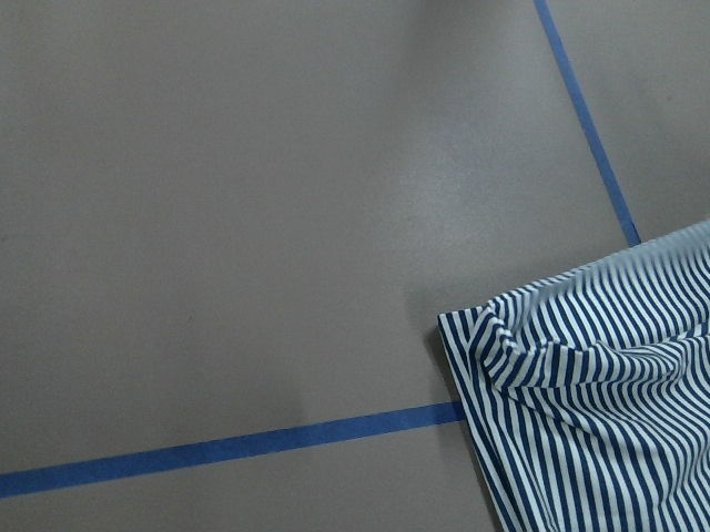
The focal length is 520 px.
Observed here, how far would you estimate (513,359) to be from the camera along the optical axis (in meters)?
0.258

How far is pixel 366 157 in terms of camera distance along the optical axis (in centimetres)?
31.1

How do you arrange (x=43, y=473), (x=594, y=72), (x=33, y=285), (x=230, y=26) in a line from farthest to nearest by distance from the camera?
(x=594, y=72)
(x=230, y=26)
(x=33, y=285)
(x=43, y=473)

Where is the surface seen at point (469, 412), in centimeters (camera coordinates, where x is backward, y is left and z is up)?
(-26.0, -5.8, -7.3)

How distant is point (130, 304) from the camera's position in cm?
25.9

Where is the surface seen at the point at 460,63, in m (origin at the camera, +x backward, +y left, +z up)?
(-0.349, -0.071, 0.139)

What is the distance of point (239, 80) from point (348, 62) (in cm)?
7.2

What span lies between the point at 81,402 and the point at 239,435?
74mm

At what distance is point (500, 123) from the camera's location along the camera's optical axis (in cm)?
33.5

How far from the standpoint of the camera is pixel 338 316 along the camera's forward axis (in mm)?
272

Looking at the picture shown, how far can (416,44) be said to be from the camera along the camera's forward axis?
0.350 meters

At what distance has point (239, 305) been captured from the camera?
267mm

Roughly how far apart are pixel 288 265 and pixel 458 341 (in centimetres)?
9.9

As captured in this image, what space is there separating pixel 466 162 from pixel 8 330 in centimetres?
26.5

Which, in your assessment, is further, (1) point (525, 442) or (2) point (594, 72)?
(2) point (594, 72)

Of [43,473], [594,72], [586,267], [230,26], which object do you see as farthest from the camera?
[594,72]

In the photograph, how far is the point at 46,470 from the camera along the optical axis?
0.227 m

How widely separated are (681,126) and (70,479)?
423 mm

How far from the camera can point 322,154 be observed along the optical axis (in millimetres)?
308

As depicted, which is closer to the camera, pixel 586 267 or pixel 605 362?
pixel 605 362

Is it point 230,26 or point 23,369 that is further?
point 230,26

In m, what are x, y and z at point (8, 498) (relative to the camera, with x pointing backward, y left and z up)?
(-0.221, 0.150, -0.099)

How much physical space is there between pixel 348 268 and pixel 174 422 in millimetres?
116
